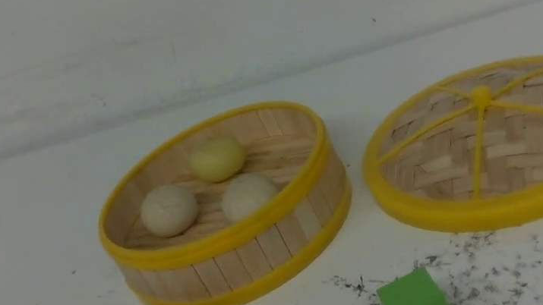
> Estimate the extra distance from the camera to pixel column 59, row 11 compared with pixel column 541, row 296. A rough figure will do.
Pixel column 59, row 11 is farther by 364 millimetres.
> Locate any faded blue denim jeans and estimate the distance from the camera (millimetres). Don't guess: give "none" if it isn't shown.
none
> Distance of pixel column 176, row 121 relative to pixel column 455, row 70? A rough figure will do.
330 millimetres or so.
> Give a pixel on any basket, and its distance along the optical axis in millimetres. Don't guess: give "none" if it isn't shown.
column 230, row 268, 481 millimetres
